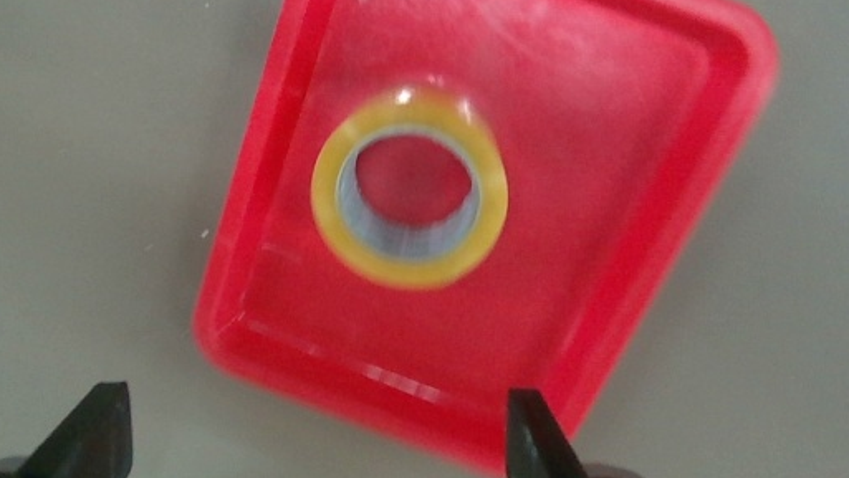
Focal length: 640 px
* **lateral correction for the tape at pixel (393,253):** Right.
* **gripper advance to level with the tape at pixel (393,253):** 22.4 centimeters.
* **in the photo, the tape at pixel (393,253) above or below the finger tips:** Above.
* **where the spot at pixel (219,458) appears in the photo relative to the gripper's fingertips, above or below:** Below.
